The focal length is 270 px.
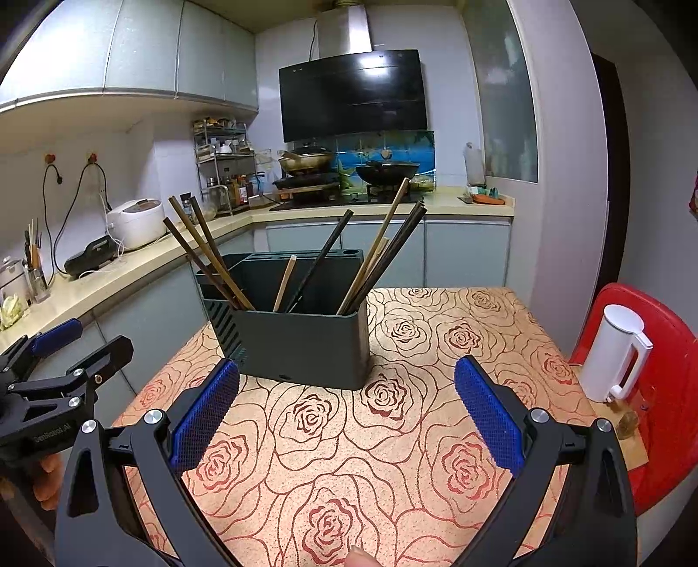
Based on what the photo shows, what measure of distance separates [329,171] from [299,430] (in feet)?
4.445

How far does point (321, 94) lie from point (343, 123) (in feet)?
0.779

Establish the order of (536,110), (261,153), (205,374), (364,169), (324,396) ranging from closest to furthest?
1. (324,396)
2. (205,374)
3. (536,110)
4. (364,169)
5. (261,153)

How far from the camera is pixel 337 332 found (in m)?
0.290

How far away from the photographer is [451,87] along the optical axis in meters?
1.181

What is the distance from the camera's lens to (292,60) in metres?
1.271

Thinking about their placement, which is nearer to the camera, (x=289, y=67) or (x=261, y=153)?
(x=289, y=67)

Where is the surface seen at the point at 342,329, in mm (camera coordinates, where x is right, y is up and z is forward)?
(-4, -47, 287)

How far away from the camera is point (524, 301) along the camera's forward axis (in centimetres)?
85.5

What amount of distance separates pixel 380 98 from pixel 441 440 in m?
1.557

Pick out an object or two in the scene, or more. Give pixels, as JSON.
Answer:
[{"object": "white plastic kettle", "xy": [615, 353]}, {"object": "red plastic chair", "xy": [668, 393]}]

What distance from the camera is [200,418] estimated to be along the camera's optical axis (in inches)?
2.94

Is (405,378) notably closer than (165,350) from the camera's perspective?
Yes

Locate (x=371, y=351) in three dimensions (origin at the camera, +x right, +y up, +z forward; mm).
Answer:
(37, -100, 399)

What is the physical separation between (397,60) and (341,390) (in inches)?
63.60

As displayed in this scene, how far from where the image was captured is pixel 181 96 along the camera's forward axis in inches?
33.07

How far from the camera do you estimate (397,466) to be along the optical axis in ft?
0.718

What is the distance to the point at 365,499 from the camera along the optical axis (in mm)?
189
